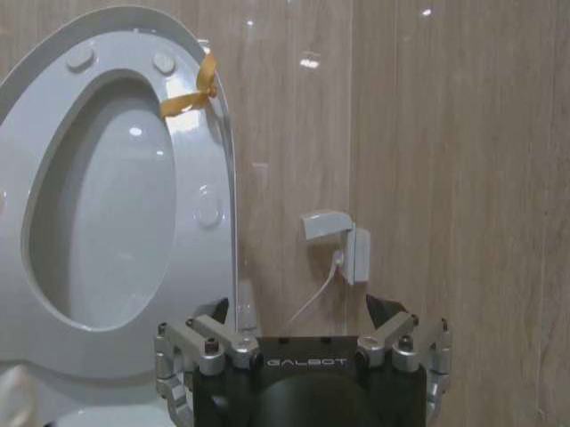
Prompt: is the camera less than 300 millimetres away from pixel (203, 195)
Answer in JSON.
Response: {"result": false}

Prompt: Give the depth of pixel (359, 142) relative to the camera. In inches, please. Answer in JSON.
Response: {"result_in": 30.6}

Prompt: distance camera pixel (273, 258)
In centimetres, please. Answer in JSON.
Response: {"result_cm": 74.9}

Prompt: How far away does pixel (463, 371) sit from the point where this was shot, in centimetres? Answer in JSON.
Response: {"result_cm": 37.3}

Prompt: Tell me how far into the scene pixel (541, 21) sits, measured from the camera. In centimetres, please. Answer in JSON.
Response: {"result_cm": 28.6}

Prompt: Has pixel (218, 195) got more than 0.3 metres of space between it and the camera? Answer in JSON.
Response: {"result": true}

